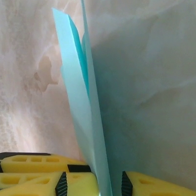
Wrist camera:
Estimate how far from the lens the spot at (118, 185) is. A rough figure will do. Looks like 5 inches.
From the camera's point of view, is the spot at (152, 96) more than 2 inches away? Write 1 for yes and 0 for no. 1
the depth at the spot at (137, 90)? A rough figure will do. 4 inches, roughly.
